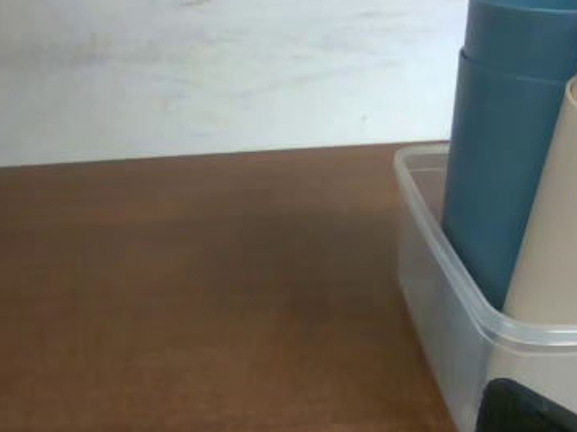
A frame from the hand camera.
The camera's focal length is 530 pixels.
**Question:** how should the end effector move to reach the blue cup at (528, 23), relative to itself
**Answer:** 0.135 m right; 0.048 m up; 0.181 m forward

